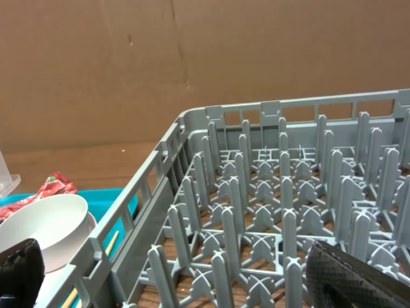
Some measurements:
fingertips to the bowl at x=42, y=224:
15 inches.
